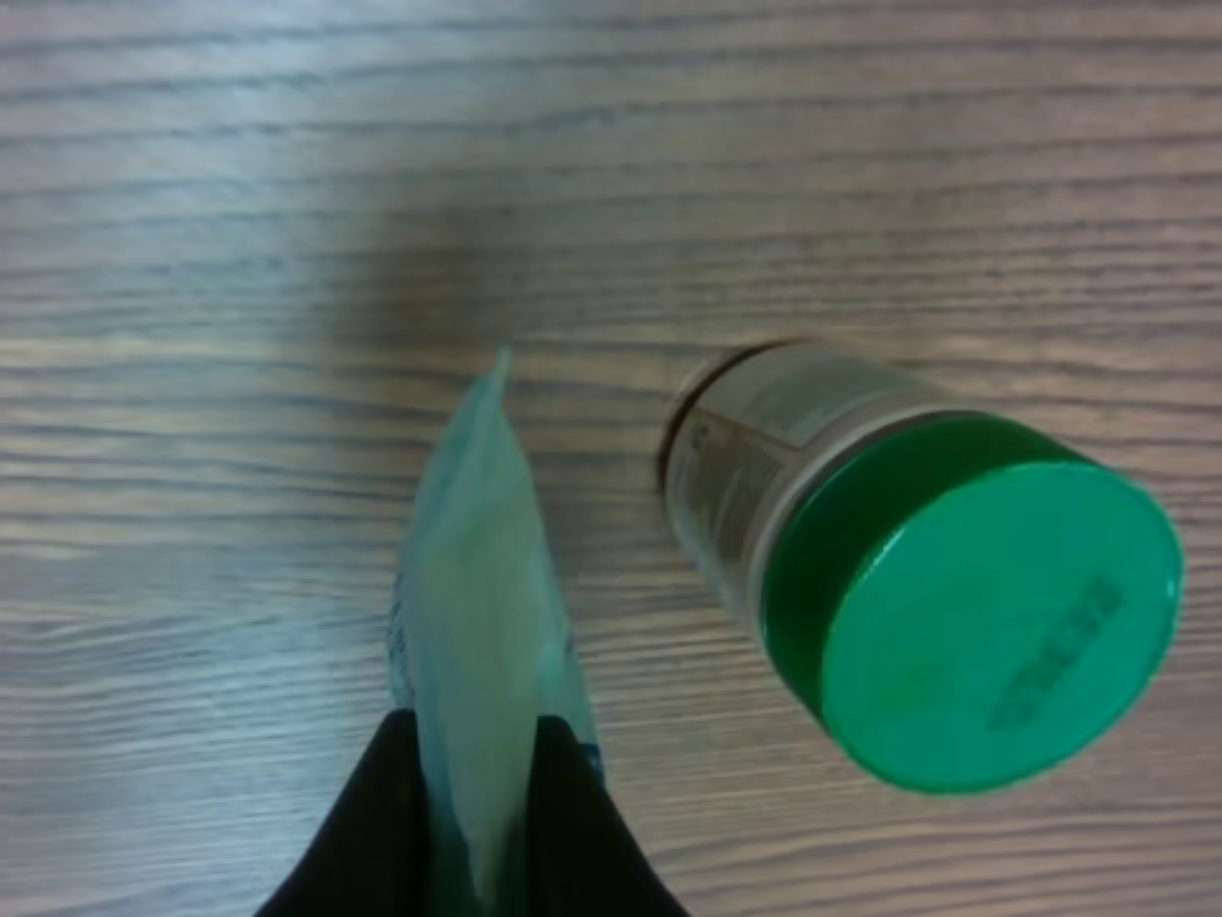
The green lid — how wide is it in reality, in inches?
Answer:
2.4
what is distance of the green lid to the camera
Use inches.
Answer:
5.2
